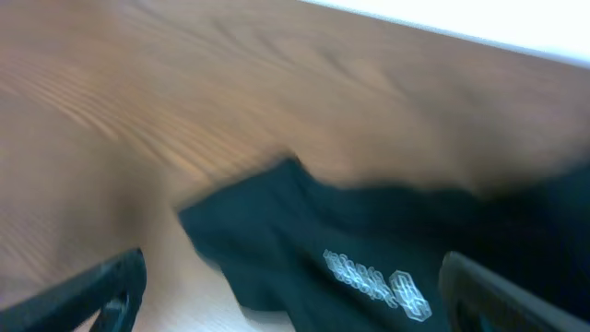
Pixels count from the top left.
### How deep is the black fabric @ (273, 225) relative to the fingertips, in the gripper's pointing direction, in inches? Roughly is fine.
Something like 8 in.

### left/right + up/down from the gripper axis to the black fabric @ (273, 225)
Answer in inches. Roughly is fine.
Go 1 in to the left and 5 in down.

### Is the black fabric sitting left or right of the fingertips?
My answer: left.

